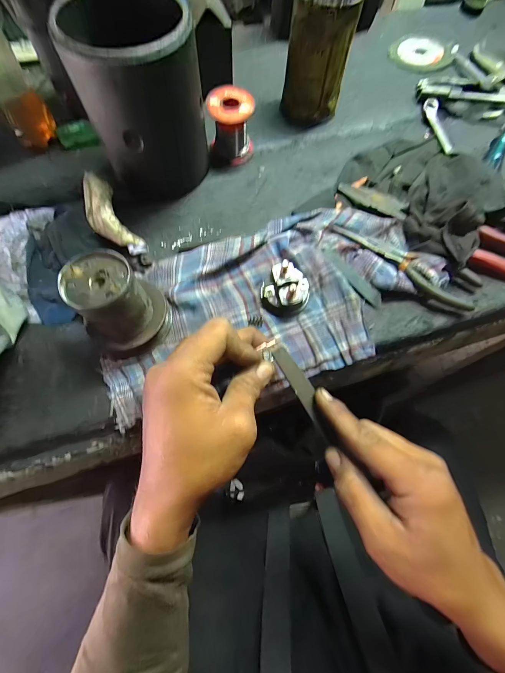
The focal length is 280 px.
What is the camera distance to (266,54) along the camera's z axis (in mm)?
452

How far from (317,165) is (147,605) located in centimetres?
45.0

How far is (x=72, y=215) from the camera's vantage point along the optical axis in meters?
0.280

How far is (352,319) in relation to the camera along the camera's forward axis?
274 millimetres

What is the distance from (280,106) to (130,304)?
0.366m

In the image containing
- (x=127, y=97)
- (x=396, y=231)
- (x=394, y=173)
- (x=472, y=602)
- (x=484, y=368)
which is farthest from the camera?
(x=484, y=368)

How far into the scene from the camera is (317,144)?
376mm

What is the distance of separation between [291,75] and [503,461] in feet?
4.924

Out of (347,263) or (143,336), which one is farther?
(347,263)

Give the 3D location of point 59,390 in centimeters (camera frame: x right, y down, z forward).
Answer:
(-17.3, 4.8, 25.6)

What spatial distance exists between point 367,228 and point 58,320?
1.086ft

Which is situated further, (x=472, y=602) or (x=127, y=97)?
(x=127, y=97)

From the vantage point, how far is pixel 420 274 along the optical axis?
11.02 inches

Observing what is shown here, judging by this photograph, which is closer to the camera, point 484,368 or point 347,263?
point 347,263

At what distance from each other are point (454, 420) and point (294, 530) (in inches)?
46.57

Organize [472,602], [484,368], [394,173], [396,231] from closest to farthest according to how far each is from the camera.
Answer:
1. [472,602]
2. [396,231]
3. [394,173]
4. [484,368]

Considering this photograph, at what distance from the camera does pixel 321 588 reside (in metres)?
0.356

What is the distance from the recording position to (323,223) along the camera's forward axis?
0.310m

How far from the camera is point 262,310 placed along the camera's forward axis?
27.9cm

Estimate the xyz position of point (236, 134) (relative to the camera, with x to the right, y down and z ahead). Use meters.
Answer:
(-0.019, -0.242, 0.341)

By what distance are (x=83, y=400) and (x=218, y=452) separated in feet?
0.488

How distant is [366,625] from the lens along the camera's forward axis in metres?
0.317

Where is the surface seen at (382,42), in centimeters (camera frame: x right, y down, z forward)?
(21.8, -49.5, 47.8)
